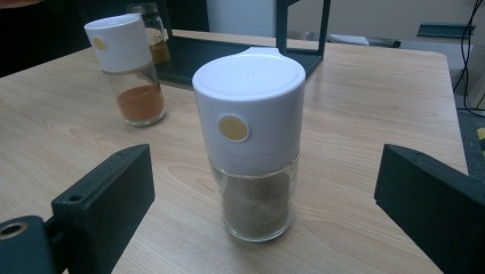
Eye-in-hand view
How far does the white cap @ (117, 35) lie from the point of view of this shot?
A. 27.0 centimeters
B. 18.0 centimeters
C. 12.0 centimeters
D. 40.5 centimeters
A
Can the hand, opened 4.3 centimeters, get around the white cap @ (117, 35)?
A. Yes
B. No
B
